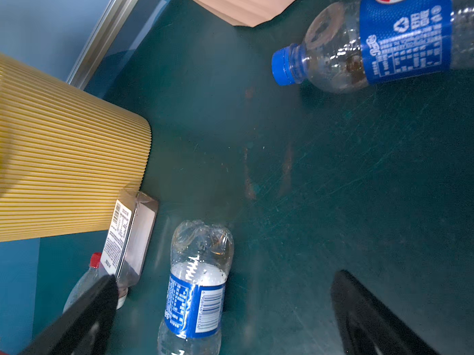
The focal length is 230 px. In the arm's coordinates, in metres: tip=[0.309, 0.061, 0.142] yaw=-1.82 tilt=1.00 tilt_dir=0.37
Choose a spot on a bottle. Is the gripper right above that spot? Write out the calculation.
Bottle: pixel (202, 243)
Spot straight below the gripper: (320, 254)
Offset right in the image ≈ -0.096 m
Offset up in the image ≈ 0.007 m
Image right, in the arm's axes = (cos(yaw), sin(yaw)) = (cos(-1.82), sin(-1.82)) = (-0.247, -0.969)
Image up, in the arm's axes = (-sin(yaw), cos(yaw)) = (0.969, -0.247)
Move = offset right × image right + offset up × image up = -0.096 × (-0.247, -0.969) + 0.007 × (0.969, -0.247) = (0.030, 0.091) m
Target = tip + move = (0.309, 0.061) + (0.030, 0.091) = (0.339, 0.152) m
Distance to move = √(0.030² + 0.091²) = 0.096 m
Lined up (within 0.02 m)? 0.096 ≥ 0.02, so no
